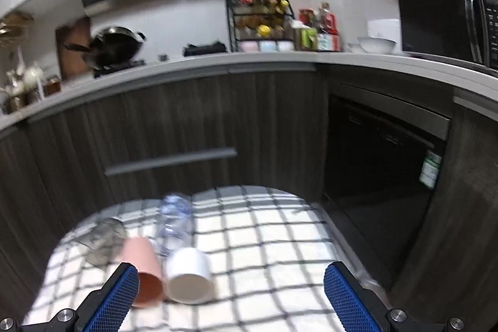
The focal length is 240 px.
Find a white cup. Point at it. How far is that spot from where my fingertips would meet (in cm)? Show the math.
Where the fingertips would meet: at (234, 264), depth ≈ 12.9 cm
White cup: at (187, 268), depth ≈ 31.1 cm
Ahead = object depth - fingertip depth = 31.1 - 12.9 = 18.2 cm
Right of the fingertips ≈ -6.1 cm
Down from the fingertips ≈ 5.8 cm
Total distance = √(ahead² + right² + down²) = √(18.2² + (-6.1)² + 5.8²) = 20.1 cm
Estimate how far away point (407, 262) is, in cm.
54.2
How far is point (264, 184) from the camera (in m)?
1.10
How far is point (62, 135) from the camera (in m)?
0.84
